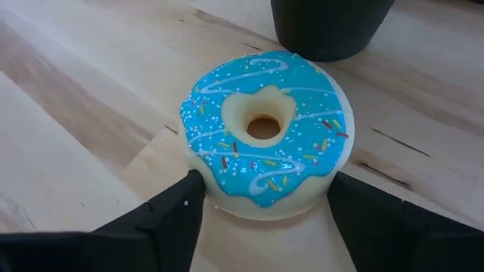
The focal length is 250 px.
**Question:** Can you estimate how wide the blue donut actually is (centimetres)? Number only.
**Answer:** 6.4

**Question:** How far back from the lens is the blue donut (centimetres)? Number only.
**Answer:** 9.4

